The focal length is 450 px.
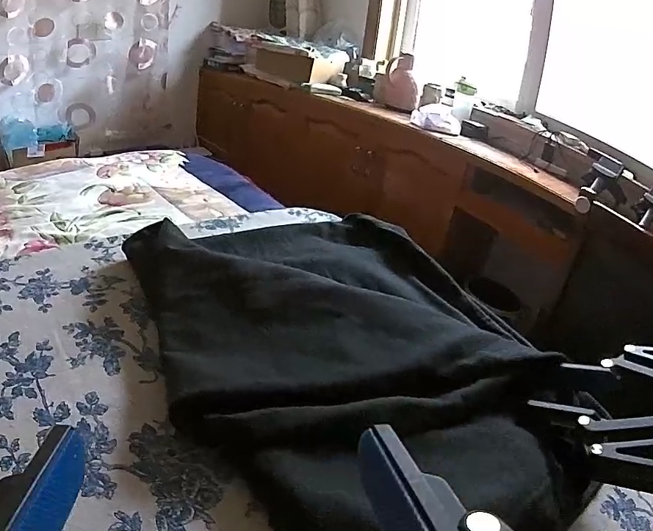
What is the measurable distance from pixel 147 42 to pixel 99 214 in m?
1.267

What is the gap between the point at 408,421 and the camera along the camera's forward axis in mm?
218

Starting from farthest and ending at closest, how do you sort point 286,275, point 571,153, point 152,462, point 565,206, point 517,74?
point 517,74, point 571,153, point 565,206, point 286,275, point 152,462

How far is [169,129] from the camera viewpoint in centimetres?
206.7

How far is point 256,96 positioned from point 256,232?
1636 mm

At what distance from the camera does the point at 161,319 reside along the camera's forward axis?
0.268 metres

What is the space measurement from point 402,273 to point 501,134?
1.421 m

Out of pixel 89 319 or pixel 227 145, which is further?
pixel 227 145

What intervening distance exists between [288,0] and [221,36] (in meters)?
0.376

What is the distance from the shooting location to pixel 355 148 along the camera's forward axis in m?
1.603

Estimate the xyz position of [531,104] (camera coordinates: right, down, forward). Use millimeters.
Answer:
(830, -633, 1586)

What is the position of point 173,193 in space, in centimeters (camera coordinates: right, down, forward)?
(-38.6, -19.1, 111.9)

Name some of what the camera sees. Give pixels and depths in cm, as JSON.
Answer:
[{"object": "black garment", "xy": [327, 332], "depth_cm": 25.8}]

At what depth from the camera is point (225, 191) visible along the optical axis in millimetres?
1205

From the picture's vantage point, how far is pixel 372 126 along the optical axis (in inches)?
60.61

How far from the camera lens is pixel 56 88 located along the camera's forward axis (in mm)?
1588

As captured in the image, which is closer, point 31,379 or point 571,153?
point 31,379

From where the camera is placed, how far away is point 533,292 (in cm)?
159.2
